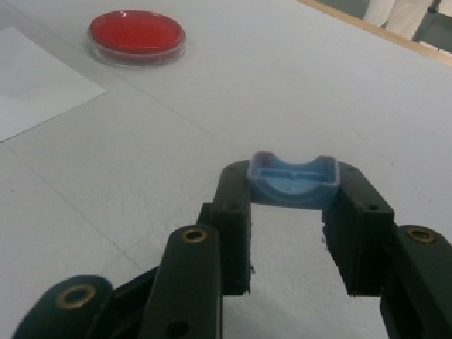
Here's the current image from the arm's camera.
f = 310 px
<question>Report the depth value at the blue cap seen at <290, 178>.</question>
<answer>9.4 centimetres.</answer>
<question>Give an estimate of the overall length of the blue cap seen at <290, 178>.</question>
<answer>2.7 centimetres, roughly.</answer>
